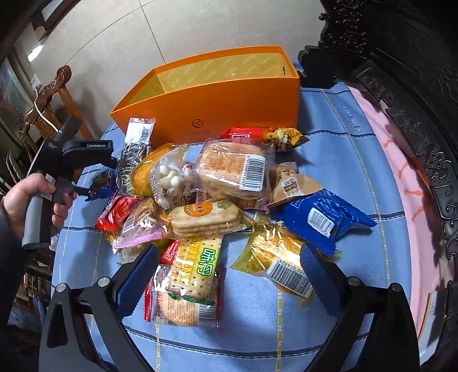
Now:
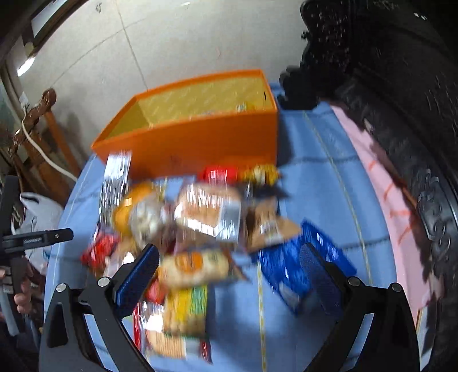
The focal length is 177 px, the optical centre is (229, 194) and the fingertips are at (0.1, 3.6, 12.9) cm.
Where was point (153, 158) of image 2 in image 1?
[174, 122]
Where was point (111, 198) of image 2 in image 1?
[130, 160]
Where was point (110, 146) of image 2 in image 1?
[130, 112]
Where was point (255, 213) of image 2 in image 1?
[276, 172]
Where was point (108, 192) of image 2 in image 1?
[128, 153]
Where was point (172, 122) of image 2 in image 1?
[194, 87]
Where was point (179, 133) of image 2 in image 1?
[203, 96]
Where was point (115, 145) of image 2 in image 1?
[135, 111]
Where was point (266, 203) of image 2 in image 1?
[286, 164]
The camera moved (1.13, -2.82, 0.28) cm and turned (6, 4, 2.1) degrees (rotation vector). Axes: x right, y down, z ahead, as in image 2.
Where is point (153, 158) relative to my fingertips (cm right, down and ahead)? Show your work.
Match in image 1: (174, 122)
Lens distortion: too large to triangulate
Depth ≈ 27.5 cm
Right of the camera ≈ -12.8 cm
Down from the camera ≈ -6.1 cm
Offset = (right, down, depth) − fingertips = (-12.8, -6.1, 27.5) − (0.1, 3.6, 12.9) = (-12.9, -9.7, 14.6) cm
Between the fingers? no
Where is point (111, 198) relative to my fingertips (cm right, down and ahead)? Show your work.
Match in image 1: (130, 160)
Lens distortion: too large to triangulate
Depth ≈ 24.3 cm
Right of the camera ≈ -19.5 cm
Down from the camera ≈ 0.6 cm
Offset = (right, down, depth) − fingertips = (-19.5, 0.6, 24.3) − (0.1, 3.6, 12.9) = (-19.6, -3.0, 11.4) cm
Between the fingers? no
